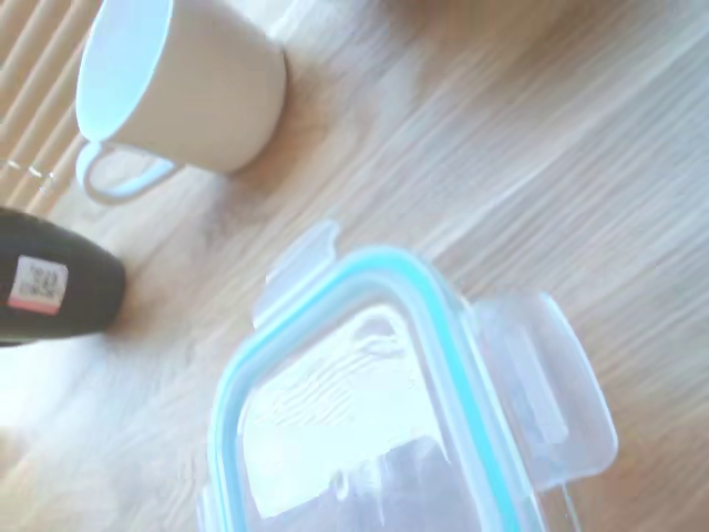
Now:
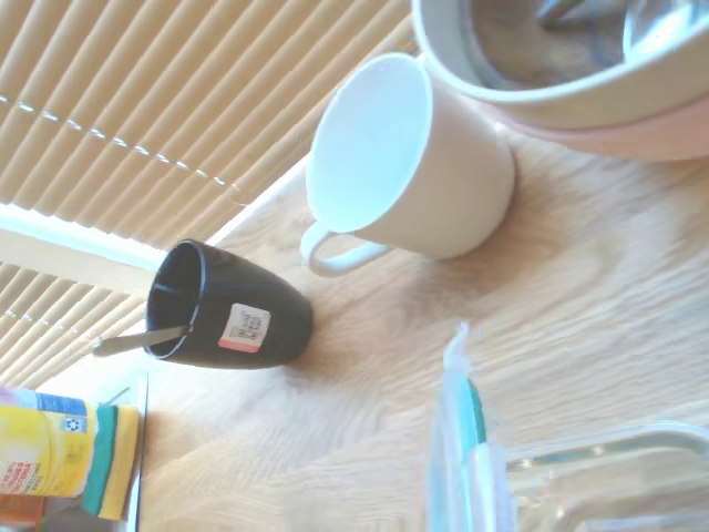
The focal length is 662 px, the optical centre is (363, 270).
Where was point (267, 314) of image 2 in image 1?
[63, 268]
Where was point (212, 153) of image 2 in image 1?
[22, 144]
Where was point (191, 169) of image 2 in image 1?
[3, 165]
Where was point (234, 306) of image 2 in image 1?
[20, 259]
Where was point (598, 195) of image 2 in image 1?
[352, 68]
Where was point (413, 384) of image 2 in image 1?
[217, 305]
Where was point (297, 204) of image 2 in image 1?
[107, 172]
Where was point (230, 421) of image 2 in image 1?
[58, 409]
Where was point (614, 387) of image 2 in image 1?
[380, 239]
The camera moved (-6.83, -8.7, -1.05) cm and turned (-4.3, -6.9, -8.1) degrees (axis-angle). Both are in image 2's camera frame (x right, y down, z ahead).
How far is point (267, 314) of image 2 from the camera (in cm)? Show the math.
In image 1: (63, 268)
Lens distortion: small
Without the rotation = (63, 268) rotated by (4.3, 6.9, 8.1) degrees = (160, 184)
Parallax in y = 184 - 314 = -130 px
Pixels from centre = 184 - 270 = -86 px
Depth = (focal length * move down - pixels from centre * move ahead) / parallax = (662 * (-8.7) - (-86) * (-1.05)) / (-130) = (-5759.4 - 90.3) / (-130) = -5849.7 / (-130) = 45.0 cm
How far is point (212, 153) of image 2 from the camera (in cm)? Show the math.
In image 1: (22, 144)
Lens distortion: small
Without the rotation = (22, 144) rotated by (4.3, 6.9, 8.1) degrees = (135, 59)
Parallax in y = 59 - 153 = -94 px
Pixels from centre = 59 - 270 = -211 px
Depth = (focal length * move down - pixels from centre * move ahead) / parallax = (662 * (-8.7) - (-211) * (-1.05)) / (-94) = (-5759.4 - 221.55) / (-94) = -5980.95 / (-94) = 63.6 cm
